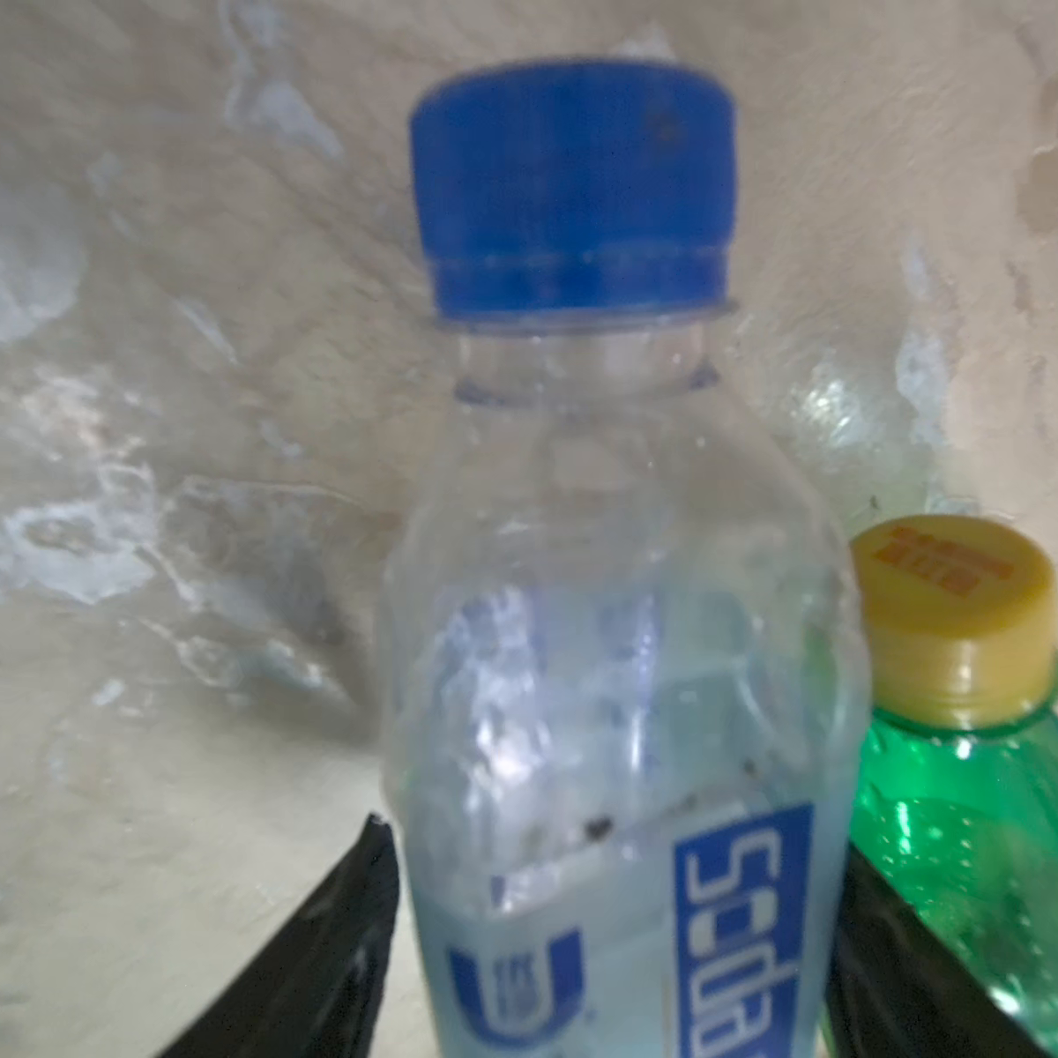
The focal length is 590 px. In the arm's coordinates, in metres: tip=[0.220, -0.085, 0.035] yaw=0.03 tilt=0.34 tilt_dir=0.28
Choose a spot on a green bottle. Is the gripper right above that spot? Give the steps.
Green bottle: pixel (994, 824)
Spot straight below the gripper: (551, 738)
Error right in the image ≈ 0.055 m
Error up in the image ≈ 0.007 m, after correcting for the viewing angle (in raw pixels, the point is below the landing spot)
Image right, in the arm's axes = (cos(yaw), sin(yaw)) = (cos(0.03), sin(0.03)) = (1.000, 0.030)
Image up, in the arm's axes = (-sin(yaw), cos(yaw)) = (-0.030, 1.000)
Move = error right × image right + error up × image up = 0.055 × (1.000, 0.030) + 0.007 × (-0.030, 1.000) = (0.055, 0.009) m
Target = tip + move = (0.220, -0.085) + (0.055, 0.009) = (0.275, -0.076) m
Distance to move = √(0.055² + 0.009²) = 0.056 m
Lined up (within 0.02 m)? 0.056 ≥ 0.02, so no
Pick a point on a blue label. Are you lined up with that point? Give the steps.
Blue label: pixel (741, 1019)
Spot straight below the gripper: (551, 738)
Error right in the image ≈ 0.008 m
Error up in the image ≈ 0.004 m
Image right, in the arm's axes = (cos(yaw), sin(yaw)) = (cos(0.03), sin(0.03)) = (1.000, 0.030)
Image up, in the arm's axes = (-sin(yaw), cos(yaw)) = (-0.030, 1.000)
Move = error right × image right + error up × image up = 0.008 × (1.000, 0.030) + 0.004 × (-0.030, 1.000) = (0.008, 0.004) m
Target = tip + move = (0.220, -0.085) + (0.008, 0.004) = (0.228, -0.081) m
Distance to move = √(0.008² + 0.004²) = 0.009 m
Lined up (within 0.02 m)? 0.009 < 0.02, so yes
